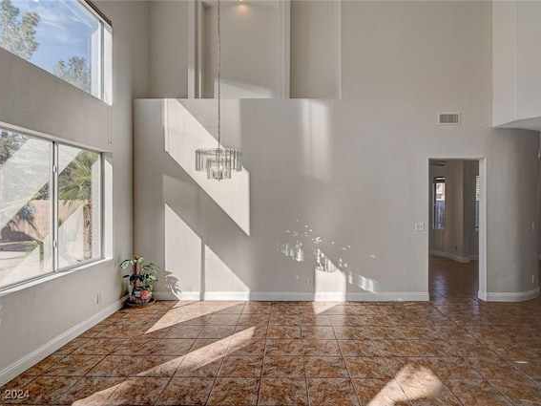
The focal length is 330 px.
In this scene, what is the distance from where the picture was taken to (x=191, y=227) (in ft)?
18.2

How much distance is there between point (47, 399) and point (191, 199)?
3232 mm

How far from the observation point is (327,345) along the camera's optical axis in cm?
383

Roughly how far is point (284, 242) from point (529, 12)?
4791mm

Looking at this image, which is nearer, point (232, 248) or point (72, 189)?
point (72, 189)

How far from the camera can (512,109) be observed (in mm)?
4812

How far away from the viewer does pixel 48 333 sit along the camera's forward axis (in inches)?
146

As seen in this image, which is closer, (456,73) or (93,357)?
(93,357)

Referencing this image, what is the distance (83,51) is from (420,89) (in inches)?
196

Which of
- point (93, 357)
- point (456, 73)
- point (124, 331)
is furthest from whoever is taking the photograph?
point (456, 73)

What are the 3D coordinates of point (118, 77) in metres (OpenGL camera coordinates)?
(-2.29, 1.89, -5.15)

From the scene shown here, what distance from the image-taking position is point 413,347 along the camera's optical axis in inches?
147

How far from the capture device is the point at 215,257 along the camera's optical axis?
5.55 metres

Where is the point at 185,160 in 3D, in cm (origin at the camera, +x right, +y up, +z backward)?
(-139, 71, -556)

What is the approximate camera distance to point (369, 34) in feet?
17.8

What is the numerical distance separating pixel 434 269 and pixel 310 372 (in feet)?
18.3

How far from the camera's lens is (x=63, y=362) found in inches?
139

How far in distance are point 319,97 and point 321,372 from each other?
447cm

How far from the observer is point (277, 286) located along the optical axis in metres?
5.51

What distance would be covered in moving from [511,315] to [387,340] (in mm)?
2181

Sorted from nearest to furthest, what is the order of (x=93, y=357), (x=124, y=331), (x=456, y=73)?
(x=93, y=357) < (x=124, y=331) < (x=456, y=73)

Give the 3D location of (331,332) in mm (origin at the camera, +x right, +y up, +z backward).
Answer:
(770, -1630, -4179)

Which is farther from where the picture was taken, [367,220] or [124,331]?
[367,220]
